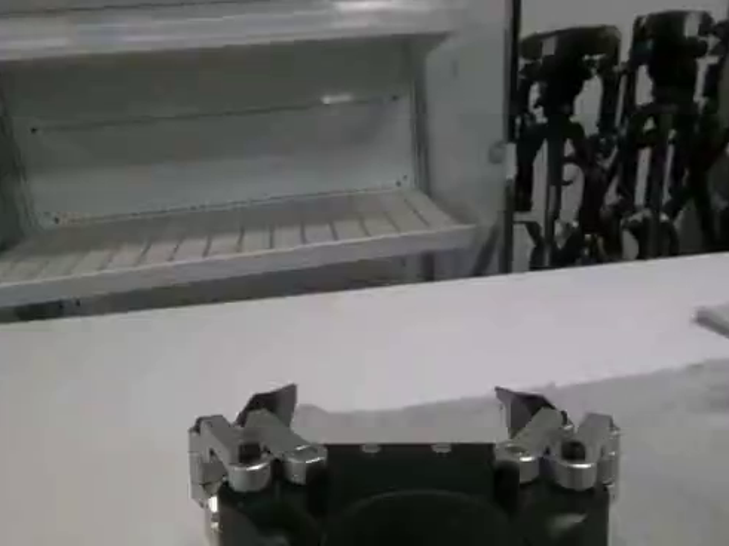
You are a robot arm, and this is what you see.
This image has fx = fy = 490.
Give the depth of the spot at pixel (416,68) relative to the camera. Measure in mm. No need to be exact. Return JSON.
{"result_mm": 1132}
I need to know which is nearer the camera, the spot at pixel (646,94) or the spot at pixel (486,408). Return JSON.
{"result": "spot at pixel (486,408)"}
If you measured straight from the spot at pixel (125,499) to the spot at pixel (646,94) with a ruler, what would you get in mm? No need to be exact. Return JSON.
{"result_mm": 1236}
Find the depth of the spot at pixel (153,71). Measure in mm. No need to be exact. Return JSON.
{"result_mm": 1059}
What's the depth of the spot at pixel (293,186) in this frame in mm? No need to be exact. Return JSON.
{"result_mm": 1189}
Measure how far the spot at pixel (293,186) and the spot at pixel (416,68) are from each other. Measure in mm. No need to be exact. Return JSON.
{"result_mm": 395}
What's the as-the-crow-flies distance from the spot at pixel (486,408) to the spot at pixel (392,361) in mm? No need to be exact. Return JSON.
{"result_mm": 86}
